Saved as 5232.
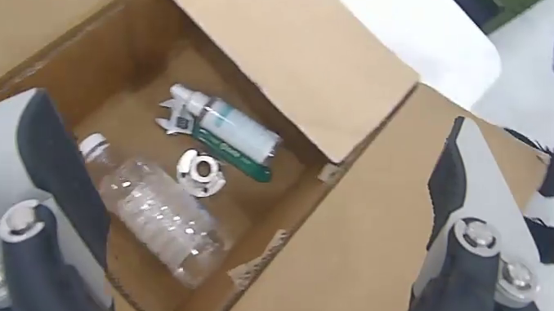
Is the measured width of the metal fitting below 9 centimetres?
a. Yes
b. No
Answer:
a
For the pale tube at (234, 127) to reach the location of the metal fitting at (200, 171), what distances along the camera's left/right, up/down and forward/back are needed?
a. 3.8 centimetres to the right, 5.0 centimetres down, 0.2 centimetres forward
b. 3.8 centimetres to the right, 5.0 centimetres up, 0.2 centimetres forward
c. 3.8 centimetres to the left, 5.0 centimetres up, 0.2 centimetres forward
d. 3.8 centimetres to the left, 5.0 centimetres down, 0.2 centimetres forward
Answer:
d
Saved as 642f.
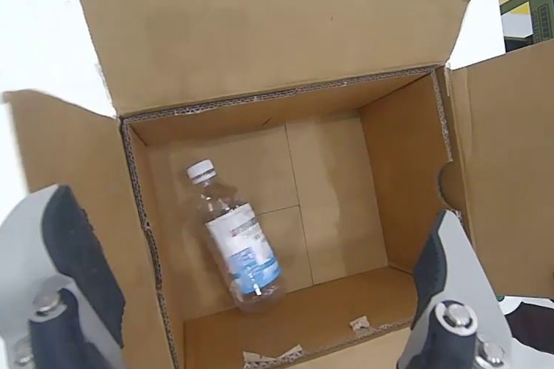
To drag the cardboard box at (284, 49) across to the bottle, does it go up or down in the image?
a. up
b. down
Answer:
b
